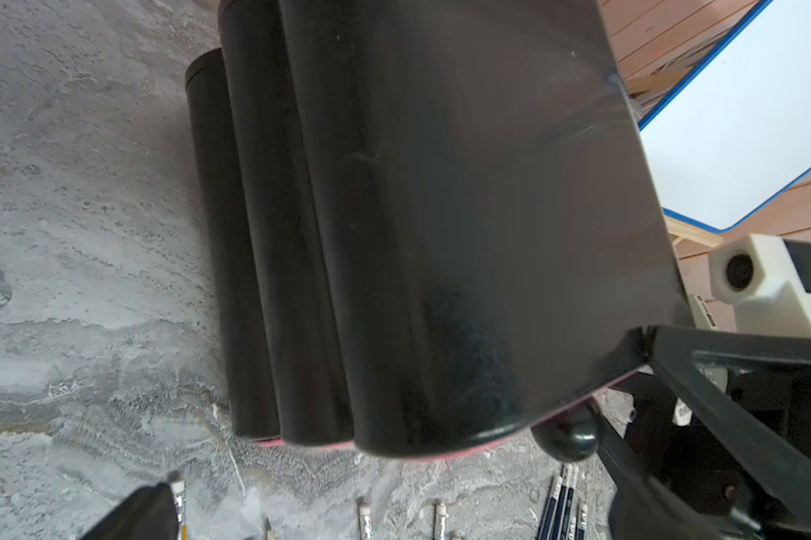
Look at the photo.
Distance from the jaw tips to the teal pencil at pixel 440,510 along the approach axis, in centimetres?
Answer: 14.9 centimetres
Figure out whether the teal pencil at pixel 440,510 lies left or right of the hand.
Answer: Right
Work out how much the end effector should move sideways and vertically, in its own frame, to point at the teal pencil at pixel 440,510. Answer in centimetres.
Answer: Right 3.3 centimetres, down 22.2 centimetres
